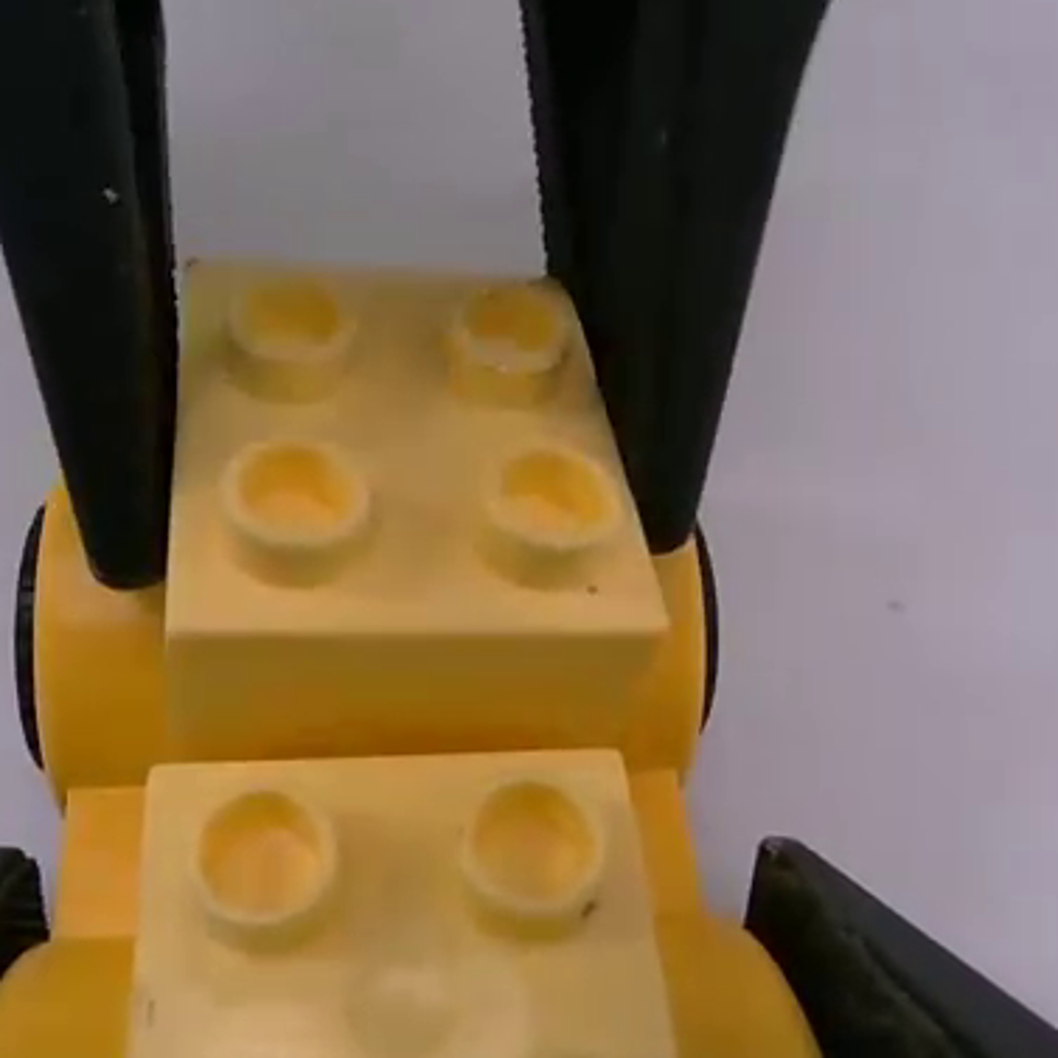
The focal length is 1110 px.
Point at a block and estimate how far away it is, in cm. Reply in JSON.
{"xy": [397, 961], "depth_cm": 6.6}
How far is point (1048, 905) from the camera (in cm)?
11.0
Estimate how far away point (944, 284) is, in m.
0.163
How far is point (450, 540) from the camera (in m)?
0.075
